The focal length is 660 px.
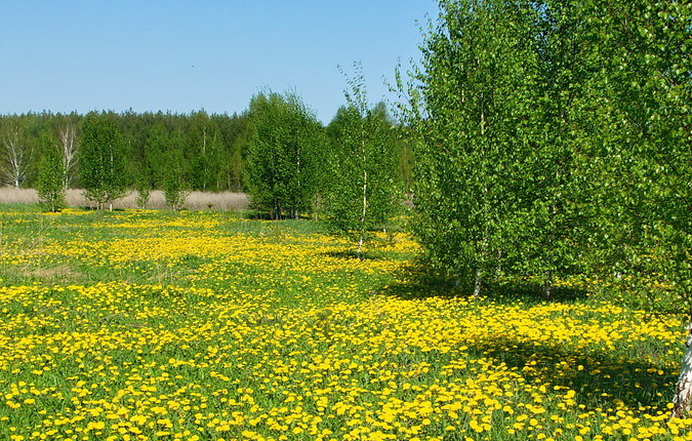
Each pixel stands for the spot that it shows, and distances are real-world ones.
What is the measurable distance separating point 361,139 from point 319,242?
297 inches

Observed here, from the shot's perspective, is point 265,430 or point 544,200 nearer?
point 265,430

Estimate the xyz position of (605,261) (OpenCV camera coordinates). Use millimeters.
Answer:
(3807, 597, 9567)

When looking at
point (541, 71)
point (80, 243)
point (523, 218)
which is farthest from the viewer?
point (80, 243)

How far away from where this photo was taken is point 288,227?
46.5m

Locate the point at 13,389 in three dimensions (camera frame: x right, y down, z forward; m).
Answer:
(-4.90, 2.49, 9.67)

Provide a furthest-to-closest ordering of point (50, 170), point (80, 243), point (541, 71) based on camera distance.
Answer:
point (50, 170) > point (80, 243) > point (541, 71)

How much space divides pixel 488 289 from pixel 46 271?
14281 mm

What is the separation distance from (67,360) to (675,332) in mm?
12089

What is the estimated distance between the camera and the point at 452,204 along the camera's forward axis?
17877 mm

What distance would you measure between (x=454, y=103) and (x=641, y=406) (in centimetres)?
1143

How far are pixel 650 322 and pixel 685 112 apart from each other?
7451 millimetres

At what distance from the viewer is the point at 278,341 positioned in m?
13.2

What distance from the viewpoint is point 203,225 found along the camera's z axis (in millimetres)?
47825

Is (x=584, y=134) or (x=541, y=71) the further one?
(x=541, y=71)

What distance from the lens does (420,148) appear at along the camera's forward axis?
19.2m

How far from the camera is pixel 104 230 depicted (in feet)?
134

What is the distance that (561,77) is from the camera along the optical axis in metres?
19.9

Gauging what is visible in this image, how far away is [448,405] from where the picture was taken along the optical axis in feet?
29.6

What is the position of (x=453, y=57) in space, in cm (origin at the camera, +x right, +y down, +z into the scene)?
(306, -458, 1899)

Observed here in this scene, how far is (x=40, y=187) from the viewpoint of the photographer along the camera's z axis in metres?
59.6

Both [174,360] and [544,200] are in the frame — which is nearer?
[174,360]

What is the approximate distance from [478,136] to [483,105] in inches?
41.7
